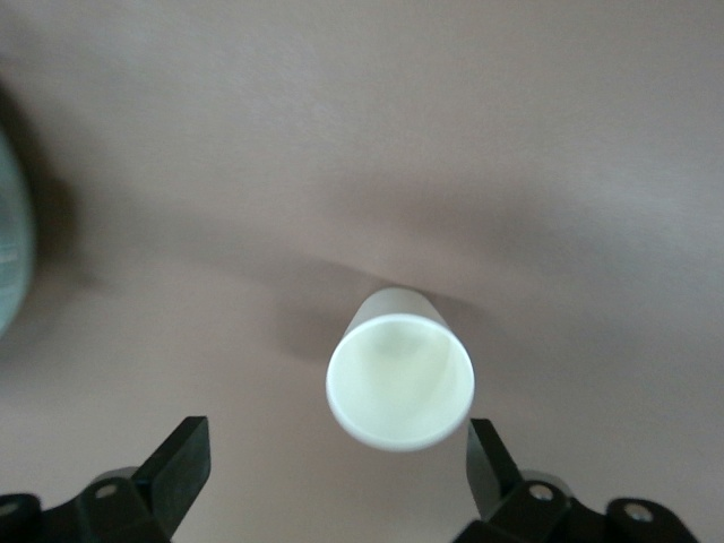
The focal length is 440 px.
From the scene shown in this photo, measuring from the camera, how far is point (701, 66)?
0.839ft

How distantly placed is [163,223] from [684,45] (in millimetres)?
339

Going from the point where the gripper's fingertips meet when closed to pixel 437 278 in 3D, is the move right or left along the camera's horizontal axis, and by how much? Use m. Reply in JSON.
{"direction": "right", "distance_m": 0.059}

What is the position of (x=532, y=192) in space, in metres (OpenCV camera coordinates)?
(0.106, -0.053, 0.279)

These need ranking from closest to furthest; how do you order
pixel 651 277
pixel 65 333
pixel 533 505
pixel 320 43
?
1. pixel 533 505
2. pixel 320 43
3. pixel 651 277
4. pixel 65 333

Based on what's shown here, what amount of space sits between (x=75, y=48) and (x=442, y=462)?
0.377m

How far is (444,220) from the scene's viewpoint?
28.7 cm

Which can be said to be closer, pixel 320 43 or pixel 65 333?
pixel 320 43

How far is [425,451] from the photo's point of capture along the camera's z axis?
1.101ft

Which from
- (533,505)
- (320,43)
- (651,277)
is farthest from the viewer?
(651,277)

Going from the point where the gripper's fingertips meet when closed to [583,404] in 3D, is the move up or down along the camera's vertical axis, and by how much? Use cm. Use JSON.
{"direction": "down", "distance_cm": 3.2}

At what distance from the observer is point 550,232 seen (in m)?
0.286

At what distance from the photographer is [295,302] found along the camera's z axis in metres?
0.306

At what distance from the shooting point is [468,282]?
29.7 centimetres

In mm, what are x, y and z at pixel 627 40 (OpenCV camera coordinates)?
(153, -138, 253)

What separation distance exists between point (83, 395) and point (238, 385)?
123 mm

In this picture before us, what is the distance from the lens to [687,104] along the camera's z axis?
26.1 cm

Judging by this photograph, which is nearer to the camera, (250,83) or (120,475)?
(120,475)

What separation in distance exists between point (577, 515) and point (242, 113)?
0.870 feet

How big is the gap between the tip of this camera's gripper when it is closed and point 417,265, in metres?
0.155

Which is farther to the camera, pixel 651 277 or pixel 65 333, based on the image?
pixel 65 333

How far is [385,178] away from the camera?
0.281 meters

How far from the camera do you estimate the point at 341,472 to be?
34.4 centimetres

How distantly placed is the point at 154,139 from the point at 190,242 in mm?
69

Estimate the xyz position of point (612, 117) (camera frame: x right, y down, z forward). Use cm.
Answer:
(15.0, -9.7, 26.5)

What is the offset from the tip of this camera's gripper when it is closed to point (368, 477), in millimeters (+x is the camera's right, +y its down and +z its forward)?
(12, 97, 180)

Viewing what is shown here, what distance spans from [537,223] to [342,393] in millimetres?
166
